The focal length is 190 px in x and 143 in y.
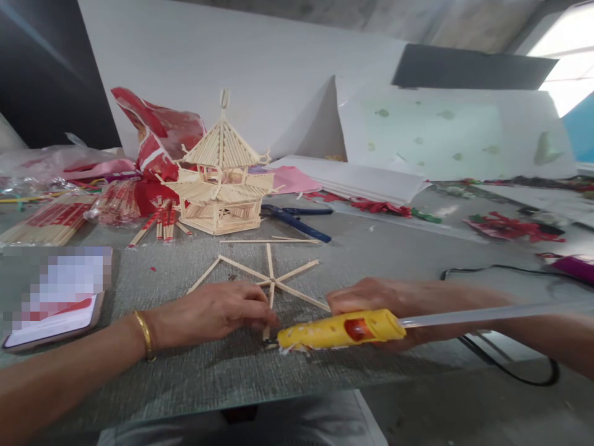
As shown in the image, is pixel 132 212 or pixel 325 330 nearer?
pixel 325 330

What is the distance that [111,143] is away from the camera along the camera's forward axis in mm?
575

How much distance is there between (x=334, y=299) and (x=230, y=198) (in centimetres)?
22.2

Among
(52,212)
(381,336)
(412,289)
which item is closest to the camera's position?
(381,336)

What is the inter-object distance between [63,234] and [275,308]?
1.264ft

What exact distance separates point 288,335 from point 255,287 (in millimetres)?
64

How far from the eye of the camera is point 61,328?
0.467 ft

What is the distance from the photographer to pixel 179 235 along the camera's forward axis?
32.5 cm

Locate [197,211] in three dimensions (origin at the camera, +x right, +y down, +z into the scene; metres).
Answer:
(-0.218, -0.033, 0.394)

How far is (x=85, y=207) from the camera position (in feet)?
0.976

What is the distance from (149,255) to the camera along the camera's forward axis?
0.265 m

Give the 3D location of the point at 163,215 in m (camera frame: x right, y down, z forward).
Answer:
(-0.284, -0.021, 0.360)

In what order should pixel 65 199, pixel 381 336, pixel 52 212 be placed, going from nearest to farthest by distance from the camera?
pixel 381 336 → pixel 52 212 → pixel 65 199

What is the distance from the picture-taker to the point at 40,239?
20.7 centimetres

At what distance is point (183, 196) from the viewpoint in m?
0.295

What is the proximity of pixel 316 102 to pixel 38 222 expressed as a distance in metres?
1.056

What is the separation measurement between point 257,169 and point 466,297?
737 millimetres

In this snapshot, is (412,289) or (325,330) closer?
(325,330)

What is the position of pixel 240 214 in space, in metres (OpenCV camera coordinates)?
(-0.125, -0.025, 0.420)

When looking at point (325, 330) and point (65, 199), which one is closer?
point (325, 330)

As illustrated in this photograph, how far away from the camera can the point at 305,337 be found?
0.180 meters

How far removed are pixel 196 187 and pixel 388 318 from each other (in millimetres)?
329

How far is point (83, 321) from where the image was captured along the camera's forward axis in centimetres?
15.5
